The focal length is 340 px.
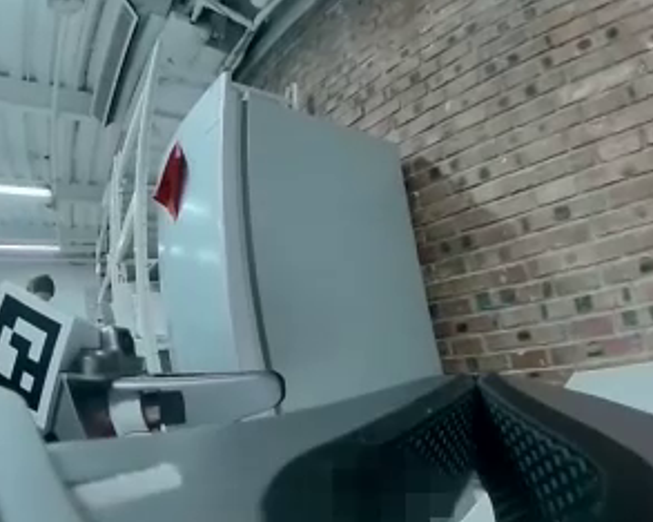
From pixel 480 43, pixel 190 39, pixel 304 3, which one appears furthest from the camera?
pixel 190 39

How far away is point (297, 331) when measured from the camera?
699 mm

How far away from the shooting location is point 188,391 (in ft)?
0.692

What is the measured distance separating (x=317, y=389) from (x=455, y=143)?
0.751 meters

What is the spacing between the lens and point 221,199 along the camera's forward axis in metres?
0.649

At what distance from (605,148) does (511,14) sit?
0.522m

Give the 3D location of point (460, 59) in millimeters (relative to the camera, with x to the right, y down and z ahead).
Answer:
(370, -633, 882)

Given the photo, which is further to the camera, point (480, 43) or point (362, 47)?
point (362, 47)

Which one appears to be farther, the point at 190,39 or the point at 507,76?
the point at 190,39

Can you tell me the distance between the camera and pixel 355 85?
1.278m

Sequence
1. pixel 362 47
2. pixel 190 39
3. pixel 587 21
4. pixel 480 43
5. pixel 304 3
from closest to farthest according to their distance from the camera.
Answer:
pixel 587 21 < pixel 480 43 < pixel 362 47 < pixel 304 3 < pixel 190 39

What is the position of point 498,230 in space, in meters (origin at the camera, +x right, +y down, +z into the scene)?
(0.450, -0.075, 0.823)

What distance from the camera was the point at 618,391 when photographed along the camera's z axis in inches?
19.20

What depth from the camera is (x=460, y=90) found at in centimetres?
89.0

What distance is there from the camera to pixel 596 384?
56.3cm

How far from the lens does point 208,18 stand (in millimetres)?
1754

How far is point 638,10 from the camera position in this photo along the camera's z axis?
435mm

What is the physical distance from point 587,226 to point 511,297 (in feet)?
0.930

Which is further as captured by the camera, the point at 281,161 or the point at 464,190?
the point at 464,190

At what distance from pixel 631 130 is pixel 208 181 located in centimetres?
93.5

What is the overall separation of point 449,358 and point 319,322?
0.481 meters

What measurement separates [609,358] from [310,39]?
182.9 cm

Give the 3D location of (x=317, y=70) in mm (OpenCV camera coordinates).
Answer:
(-95, -866, 1492)
